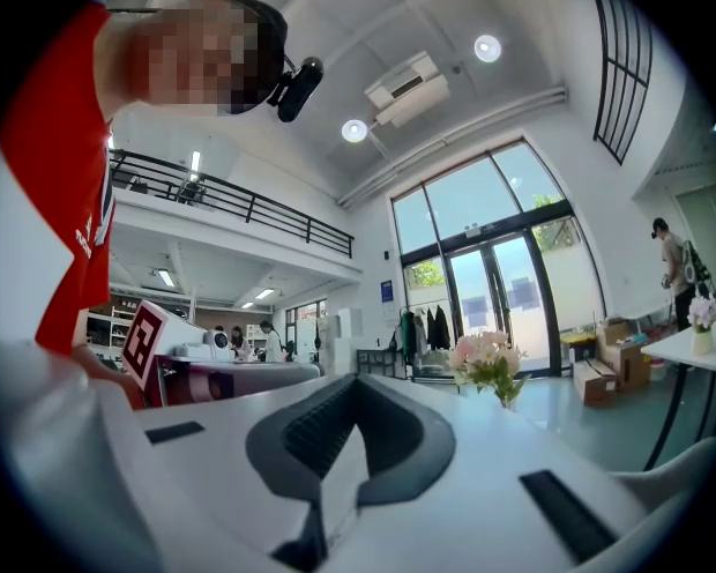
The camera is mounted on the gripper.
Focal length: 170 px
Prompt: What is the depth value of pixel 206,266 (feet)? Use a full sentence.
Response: Relative to the camera, pixel 206,266 sits at a depth of 10.2 ft.

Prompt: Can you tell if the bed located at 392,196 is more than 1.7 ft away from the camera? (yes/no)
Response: I don't see the bed anywhere in the frame.

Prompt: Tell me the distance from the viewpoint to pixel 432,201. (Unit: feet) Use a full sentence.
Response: The z-distance from the camera to pixel 432,201 is 11.0 ft.

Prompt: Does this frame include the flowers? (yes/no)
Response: Yes

